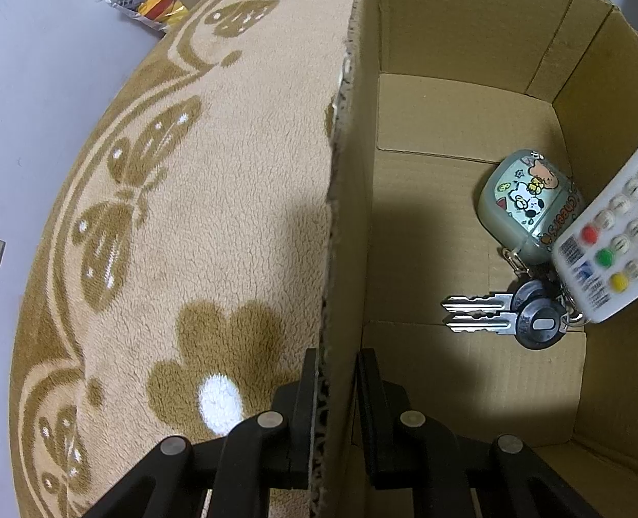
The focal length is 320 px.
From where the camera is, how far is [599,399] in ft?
0.349

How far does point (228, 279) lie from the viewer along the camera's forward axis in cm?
18.0

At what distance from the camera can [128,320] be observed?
19.1 cm

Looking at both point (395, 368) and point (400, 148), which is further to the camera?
point (400, 148)

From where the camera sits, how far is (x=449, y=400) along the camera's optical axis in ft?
0.457

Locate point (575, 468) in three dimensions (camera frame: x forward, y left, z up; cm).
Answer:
(9.4, -13.0, -10.7)

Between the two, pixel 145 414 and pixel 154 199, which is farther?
pixel 154 199

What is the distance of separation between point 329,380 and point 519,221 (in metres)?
0.127

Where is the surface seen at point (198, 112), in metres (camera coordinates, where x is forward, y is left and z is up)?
(0.230, 0.101, 0.122)

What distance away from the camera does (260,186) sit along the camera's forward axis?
0.192 metres

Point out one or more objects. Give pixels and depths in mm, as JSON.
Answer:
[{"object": "brown cardboard box", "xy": [473, 112], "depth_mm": 174}]

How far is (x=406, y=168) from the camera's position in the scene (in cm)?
17.2

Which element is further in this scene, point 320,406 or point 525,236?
point 525,236

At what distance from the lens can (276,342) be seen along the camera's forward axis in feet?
0.541

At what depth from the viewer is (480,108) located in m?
0.174

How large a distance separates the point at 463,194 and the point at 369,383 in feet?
0.403

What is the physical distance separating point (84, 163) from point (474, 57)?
0.372 meters

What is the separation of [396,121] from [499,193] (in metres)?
0.079
